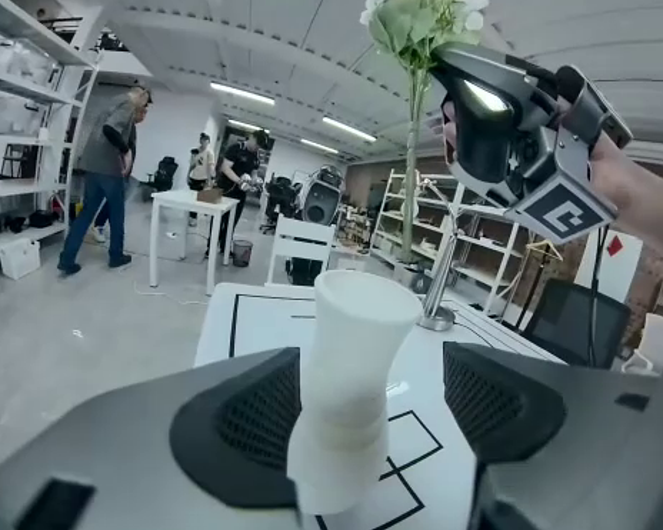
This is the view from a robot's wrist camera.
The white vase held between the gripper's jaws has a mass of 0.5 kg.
Which is nearest the camera out of the spot at (506, 243) and the spot at (189, 205)?
Answer: That would be the spot at (189, 205).
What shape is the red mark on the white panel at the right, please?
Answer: The red mark is diamond-shaped.
What's the z-distance of the vase at (350, 369) from the camera, in centimetres?
Answer: The depth is 11 cm.
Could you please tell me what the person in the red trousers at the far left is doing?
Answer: The trousers are blue, not red; the person is standing.
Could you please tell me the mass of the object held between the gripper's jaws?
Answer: Its mass is 0.5 kg.
Estimate depth: the spot at (427, 156). (Unit: centimetres)
Answer: That's 397 cm.
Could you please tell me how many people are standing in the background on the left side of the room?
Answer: There are three people standing there.
depth from camera for the spot at (370, 152)
(Unit: centimetres)
Answer: It's roughly 519 cm from the lens.
